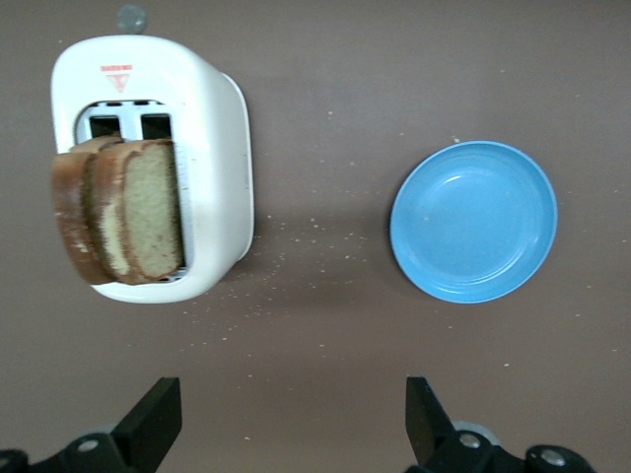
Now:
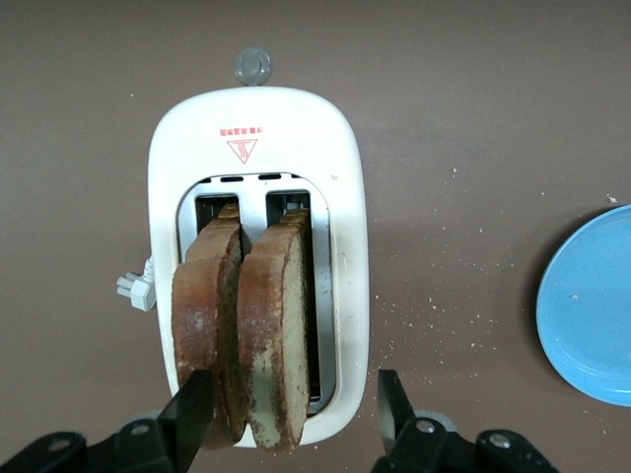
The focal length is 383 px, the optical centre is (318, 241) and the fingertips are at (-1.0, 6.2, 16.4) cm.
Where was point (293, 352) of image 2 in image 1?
[149, 222]
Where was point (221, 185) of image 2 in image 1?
[106, 109]
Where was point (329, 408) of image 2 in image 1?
[190, 272]
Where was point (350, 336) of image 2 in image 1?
[204, 220]
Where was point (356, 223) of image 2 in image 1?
[204, 138]
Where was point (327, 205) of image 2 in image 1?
[181, 124]
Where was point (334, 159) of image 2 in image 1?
[184, 90]
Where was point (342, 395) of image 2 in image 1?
[199, 263]
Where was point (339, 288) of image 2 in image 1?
[192, 184]
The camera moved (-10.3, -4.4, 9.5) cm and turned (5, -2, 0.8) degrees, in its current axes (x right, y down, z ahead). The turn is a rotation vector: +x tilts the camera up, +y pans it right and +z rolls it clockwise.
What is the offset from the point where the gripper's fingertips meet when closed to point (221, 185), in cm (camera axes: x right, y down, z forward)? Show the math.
Same point in image 1: (106, 109)
Lens distortion: small
Corrected for the turn = (106, 109) rotated by (-5, 2, -0.8) degrees = (127, 150)
Parallax in x = 127 - 221 = -94 px
Pixels from centre = 127 - 318 = -191 px
Depth = (focal length * move right - pixels from centre * move ahead) / parallax = (383 * (-10.3) - (-191) * 9.5) / (-94) = (-3944.9 - (-1814.5)) / (-94) = -2130.4 / (-94) = 22.7 cm
Right of the camera = (x - centre x) * depth / focal length = (221 - 318) * 22.7 / 383 = -5.7 cm
Down from the camera = (y - centre y) * depth / focal length = (185 - 241) * 22.7 / 383 = -3.3 cm
Offset = (right, down, depth) - fingertips = (-5.7, -3.3, 22.7) - (-1.0, 6.2, 16.4) = (-4.7, -9.5, 6.3) cm
Would closing now pinch that exact spot? no
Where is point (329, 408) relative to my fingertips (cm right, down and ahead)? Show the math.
Same point in image 1: (190, 272)
Lens distortion: small
Corrected for the turn = (190, 272) rotated by (-5, 2, -0.8) degrees = (204, 307)
Parallax in x = 204 - 329 = -125 px
Pixels from centre = 204 - 318 = -114 px
Depth = (focal length * move right - pixels from centre * move ahead) / parallax = (383 * (-10.3) - (-114) * 9.5) / (-125) = (-3944.9 - (-1083)) / (-125) = -2861.9 / (-125) = 22.9 cm
Right of the camera = (x - centre x) * depth / focal length = (329 - 318) * 22.9 / 383 = 0.7 cm
Down from the camera = (y - centre y) * depth / focal length = (408 - 241) * 22.9 / 383 = 10.0 cm
Offset = (right, down, depth) - fingertips = (0.7, 10.0, 22.9) - (-1.0, 6.2, 16.4) = (1.7, 3.8, 6.5) cm
Would closing now pinch that exact spot? no
